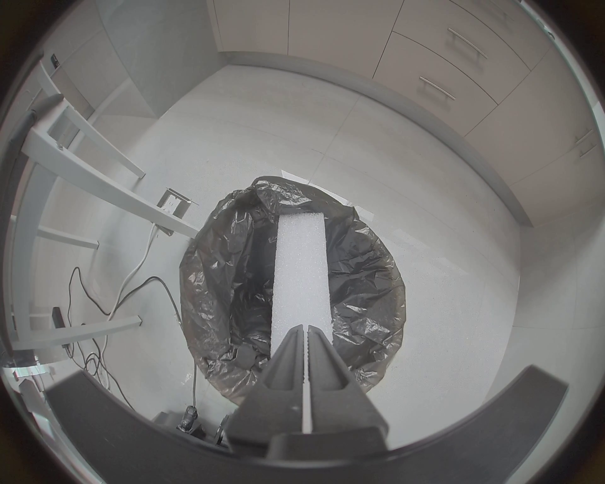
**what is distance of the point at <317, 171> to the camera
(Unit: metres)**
0.456

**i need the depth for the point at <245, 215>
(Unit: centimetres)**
13.2

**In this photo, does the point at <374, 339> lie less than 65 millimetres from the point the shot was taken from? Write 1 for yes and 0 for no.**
0

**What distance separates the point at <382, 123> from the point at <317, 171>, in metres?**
0.399

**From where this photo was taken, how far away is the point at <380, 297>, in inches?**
6.4

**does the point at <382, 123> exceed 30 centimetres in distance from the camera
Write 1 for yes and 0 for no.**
1

